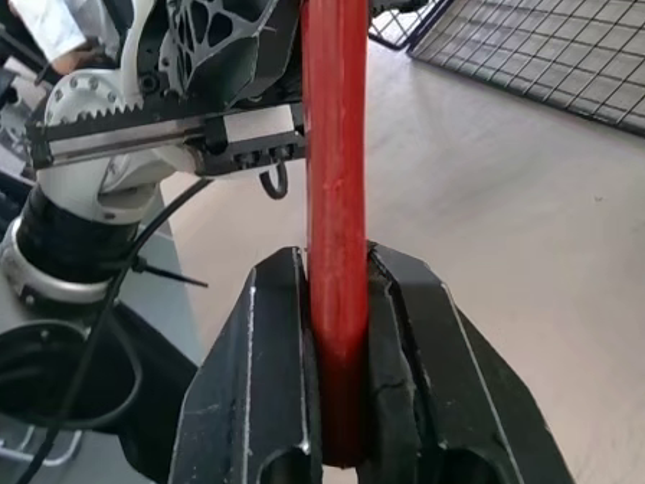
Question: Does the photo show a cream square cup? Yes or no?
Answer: No.

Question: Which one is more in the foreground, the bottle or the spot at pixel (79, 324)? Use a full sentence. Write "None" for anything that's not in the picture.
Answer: None

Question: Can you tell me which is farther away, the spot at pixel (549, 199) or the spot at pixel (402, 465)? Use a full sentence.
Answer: Of the spot at pixel (549, 199) and the spot at pixel (402, 465), the one sitting further away is the spot at pixel (549, 199).

